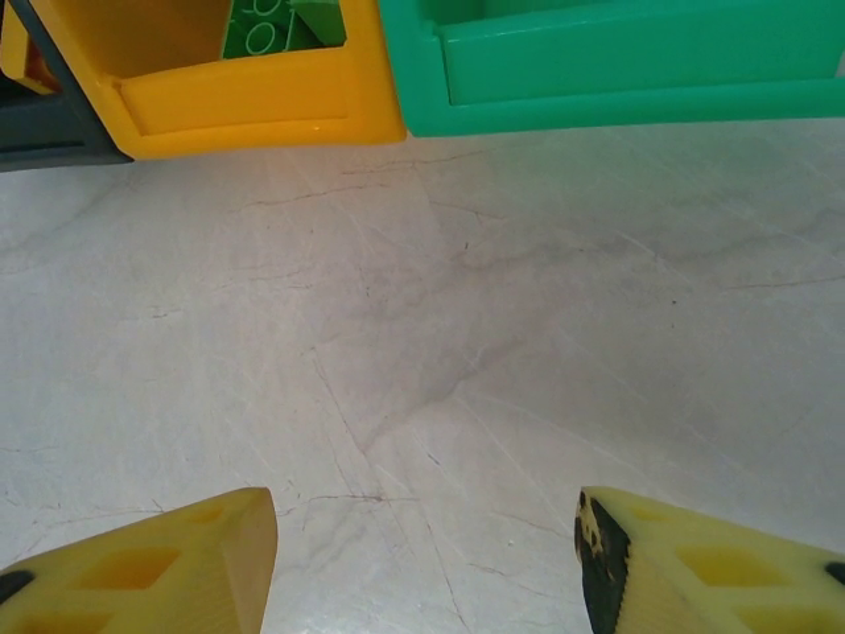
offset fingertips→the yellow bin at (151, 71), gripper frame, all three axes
4.1 inches to the left, 2.8 inches up and 5.9 inches forward from the fingertips.
